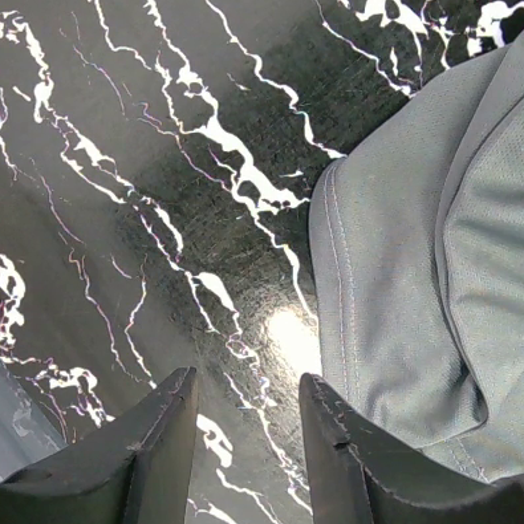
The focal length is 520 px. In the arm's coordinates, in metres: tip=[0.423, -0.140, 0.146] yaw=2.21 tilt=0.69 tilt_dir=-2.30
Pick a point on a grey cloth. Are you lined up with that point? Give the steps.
Grey cloth: at (494, 236)
Going straight down, the gripper lands at: (292, 308)
Error right in the picture ≈ 0.088 m
Error up in the picture ≈ 0.041 m
Picture right, in the arm's axes = (cos(yaw), sin(yaw)) = (cos(2.21), sin(2.21)) = (-0.597, 0.803)
Picture up, in the arm's axes = (-sin(yaw), cos(yaw)) = (-0.803, -0.597)
Move = error right * picture right + error up * picture up = 0.088 * (-0.597, 0.803) + 0.041 * (-0.803, -0.597) = (-0.085, 0.046) m
Goal = tip + move = (0.423, -0.140) + (-0.085, 0.046) = (0.338, -0.094) m
Distance to move = sqrt((-0.085)^2 + 0.046^2) = 0.097 m
Lined up (within 0.02 m)? 0.097 >= 0.02, so no
